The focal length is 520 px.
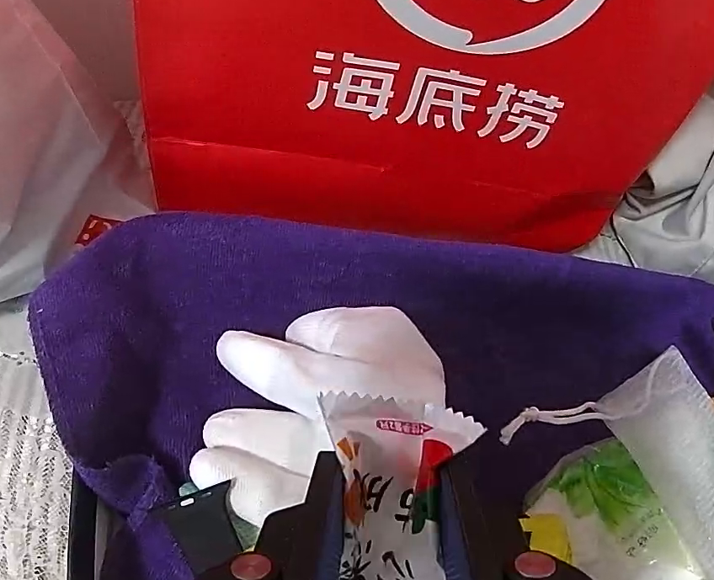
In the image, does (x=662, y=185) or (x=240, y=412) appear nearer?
(x=240, y=412)

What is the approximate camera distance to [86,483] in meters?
0.137

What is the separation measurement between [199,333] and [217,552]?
84 millimetres

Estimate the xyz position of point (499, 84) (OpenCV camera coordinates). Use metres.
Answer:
(0.051, -0.077, 0.176)

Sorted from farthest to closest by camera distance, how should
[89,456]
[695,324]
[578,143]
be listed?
1. [695,324]
2. [578,143]
3. [89,456]

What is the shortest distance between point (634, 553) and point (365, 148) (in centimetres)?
18.7

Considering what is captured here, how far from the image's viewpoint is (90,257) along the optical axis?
0.172m

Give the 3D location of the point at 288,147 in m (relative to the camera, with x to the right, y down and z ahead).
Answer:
(-0.028, -0.058, 0.203)

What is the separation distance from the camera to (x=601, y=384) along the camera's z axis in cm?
22.8

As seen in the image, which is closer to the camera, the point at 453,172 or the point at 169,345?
the point at 169,345

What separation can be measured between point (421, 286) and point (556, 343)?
7.5 centimetres

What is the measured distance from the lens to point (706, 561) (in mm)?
138

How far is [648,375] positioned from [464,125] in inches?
4.89

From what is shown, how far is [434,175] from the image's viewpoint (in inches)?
8.40

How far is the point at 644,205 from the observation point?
10.88 inches

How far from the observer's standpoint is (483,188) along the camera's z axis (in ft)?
0.719

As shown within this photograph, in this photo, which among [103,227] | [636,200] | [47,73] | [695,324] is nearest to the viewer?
[47,73]

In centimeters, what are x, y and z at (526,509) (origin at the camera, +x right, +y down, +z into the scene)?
(6.2, 8.1, 17.2)

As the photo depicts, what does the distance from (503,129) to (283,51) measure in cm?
8.9

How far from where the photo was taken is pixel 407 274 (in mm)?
211

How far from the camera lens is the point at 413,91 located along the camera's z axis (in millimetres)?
179

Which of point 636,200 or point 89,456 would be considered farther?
point 636,200

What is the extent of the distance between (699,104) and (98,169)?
303mm
